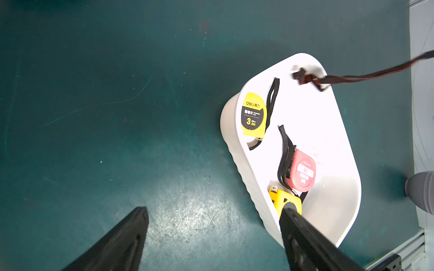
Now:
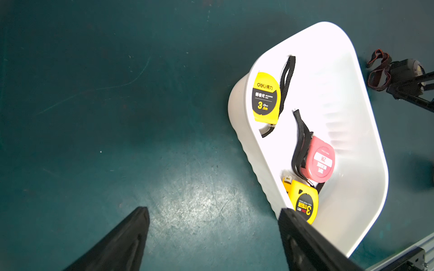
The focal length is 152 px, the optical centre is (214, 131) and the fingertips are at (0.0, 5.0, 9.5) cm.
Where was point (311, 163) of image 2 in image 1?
[294, 174]
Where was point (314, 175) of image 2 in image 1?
[298, 184]
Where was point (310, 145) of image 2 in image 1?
[293, 157]
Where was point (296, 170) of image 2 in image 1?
[282, 180]
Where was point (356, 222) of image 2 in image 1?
[334, 228]
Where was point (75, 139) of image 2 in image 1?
[77, 150]
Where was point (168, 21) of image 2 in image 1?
[169, 45]
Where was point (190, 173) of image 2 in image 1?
[184, 182]
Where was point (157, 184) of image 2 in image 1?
[153, 193]
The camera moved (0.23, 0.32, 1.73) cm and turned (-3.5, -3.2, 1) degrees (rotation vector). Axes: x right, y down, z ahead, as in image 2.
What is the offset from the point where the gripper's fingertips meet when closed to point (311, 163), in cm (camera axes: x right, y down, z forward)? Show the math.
In image 1: (294, 174)
Lens distortion: small
Without the rotation = (294, 174) rotated by (3.5, 3.2, -1) degrees = (305, 164)
Disparity in x = 305 - 311 = -6 px, too small to triangulate
Depth by eye: about 21.2 cm
Right of the camera: about 13.5 cm
Down from the camera: about 4.2 cm
From the fingertips = (right, down, depth) - fingertips = (13.5, 4.2, 21.2) - (0.0, 5.0, 9.5) = (13.5, -0.8, 11.7) cm
Between the fingers? no
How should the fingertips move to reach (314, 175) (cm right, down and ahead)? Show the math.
In image 1: (298, 184)
Lens distortion: small
Without the rotation = (298, 184) rotated by (3.5, 3.2, -1) degrees = (309, 174)
Disparity in x = 309 - 314 = -5 px, too small to triangulate
Depth by eye: about 21.3 cm
Right of the camera: about 14.0 cm
Down from the camera: about 5.7 cm
From the fingertips = (right, down, depth) - fingertips = (14.0, 5.7, 21.3) - (0.0, 5.0, 9.5) = (14.0, 0.7, 11.8) cm
Between the fingers? no
